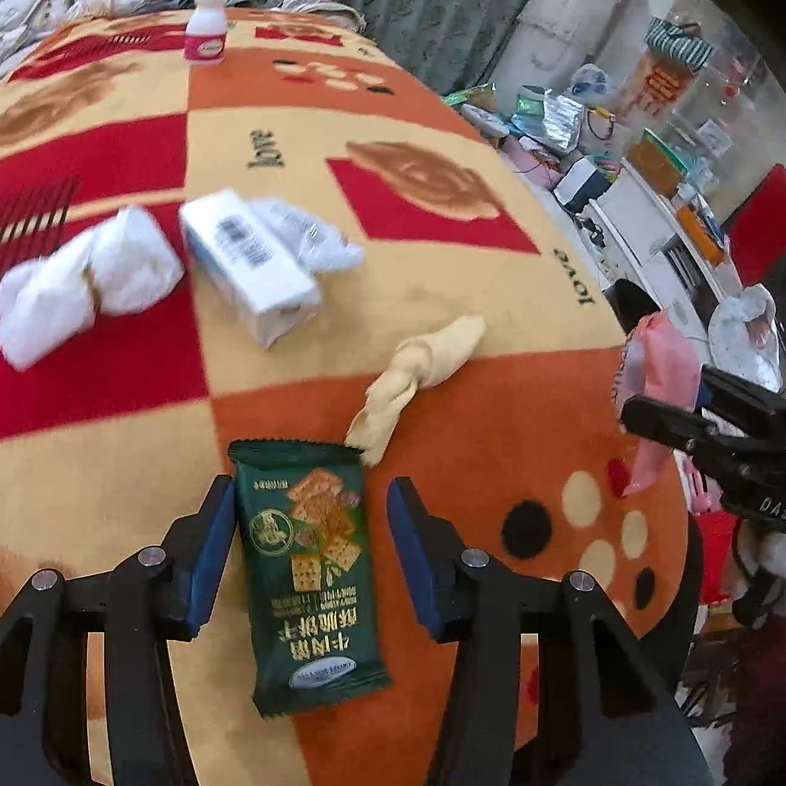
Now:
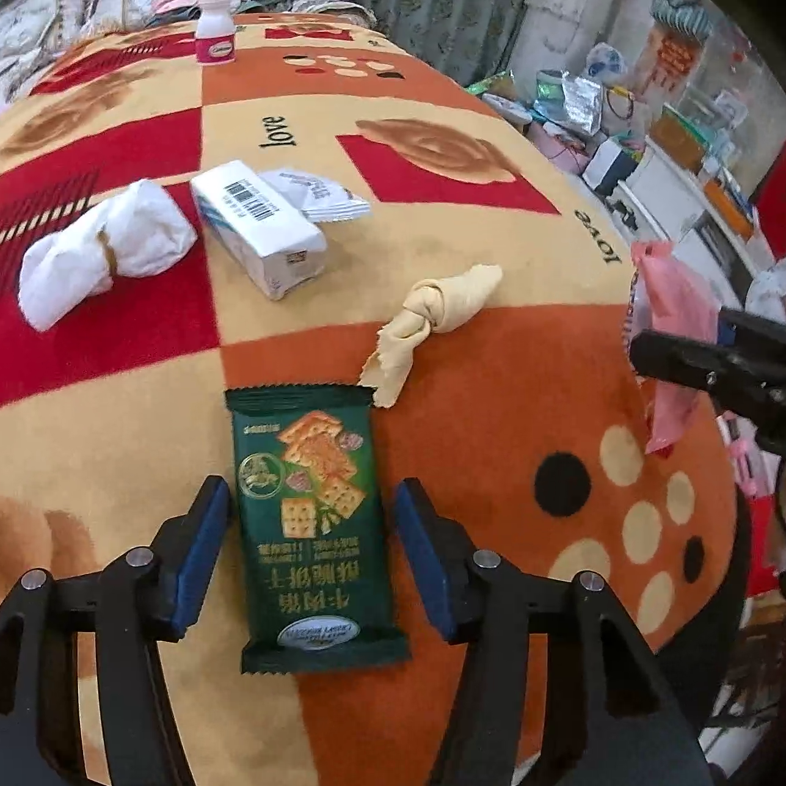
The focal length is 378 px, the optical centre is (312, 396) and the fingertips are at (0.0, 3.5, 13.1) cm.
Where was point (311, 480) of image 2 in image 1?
[316, 537]
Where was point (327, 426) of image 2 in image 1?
[330, 484]
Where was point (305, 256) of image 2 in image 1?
[299, 308]
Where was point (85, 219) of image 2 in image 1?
[70, 251]
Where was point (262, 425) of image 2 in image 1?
[270, 481]
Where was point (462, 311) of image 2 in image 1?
[447, 368]
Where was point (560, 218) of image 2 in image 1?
[540, 258]
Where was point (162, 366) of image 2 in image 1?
[152, 415]
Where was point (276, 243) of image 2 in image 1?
[272, 297]
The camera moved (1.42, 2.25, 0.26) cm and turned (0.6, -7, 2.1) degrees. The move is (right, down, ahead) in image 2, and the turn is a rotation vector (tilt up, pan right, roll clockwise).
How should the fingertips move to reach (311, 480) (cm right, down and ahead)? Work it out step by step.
In image 1: (316, 537)
Lens distortion: too large to triangulate
Depth ~ 11.2 cm
Right of the camera = (x - centre x) * depth / focal length = (311 - 312) * 11.2 / 378 = 0.0 cm
Down from the camera = (y - centre y) * depth / focal length = (480 - 396) * 11.2 / 378 = 2.5 cm
From the fingertips = (right, down, depth) - fingertips = (0.0, 2.5, 11.2) - (0.0, 3.5, 13.1) = (0.0, -1.0, -1.9) cm
If I closed now, would that point be between the fingertips? maybe
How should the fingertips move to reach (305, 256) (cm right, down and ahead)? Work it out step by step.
In image 1: (299, 308)
Lens distortion: too large to triangulate
Depth ~ 14.3 cm
Right of the camera ~ -0.3 cm
Down from the camera ~ -5.6 cm
From the fingertips = (right, down, depth) - fingertips = (-0.3, -5.6, 14.3) - (0.0, 3.5, 13.1) = (-0.3, -9.1, 1.2) cm
If I closed now, would that point be between the fingertips? no
